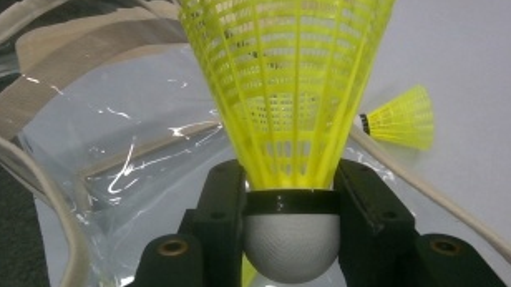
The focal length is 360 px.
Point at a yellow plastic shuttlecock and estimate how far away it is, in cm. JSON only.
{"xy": [399, 123], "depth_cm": 34.7}
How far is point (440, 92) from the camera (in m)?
0.412
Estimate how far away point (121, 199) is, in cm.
32.7
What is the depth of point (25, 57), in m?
0.413
